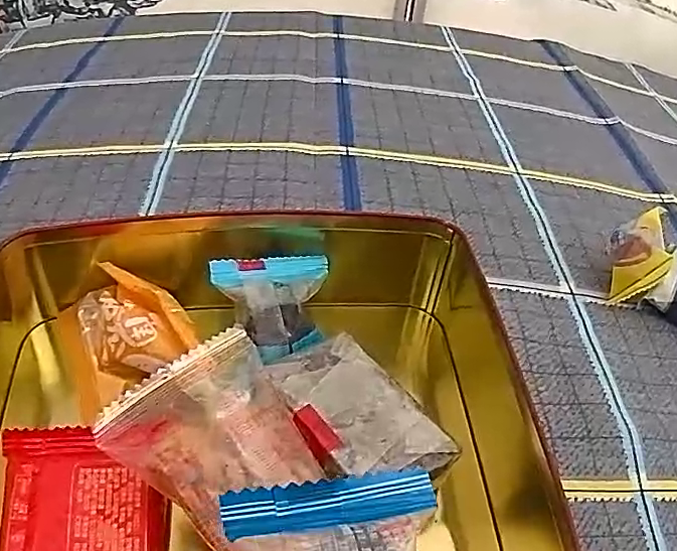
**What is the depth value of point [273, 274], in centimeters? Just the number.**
22.4

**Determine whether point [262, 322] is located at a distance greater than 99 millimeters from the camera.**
yes

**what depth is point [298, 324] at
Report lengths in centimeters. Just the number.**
21.7

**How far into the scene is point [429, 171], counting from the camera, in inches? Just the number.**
14.1

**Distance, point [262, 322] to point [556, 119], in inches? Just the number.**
13.1

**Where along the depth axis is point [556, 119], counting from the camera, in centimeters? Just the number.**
44.7

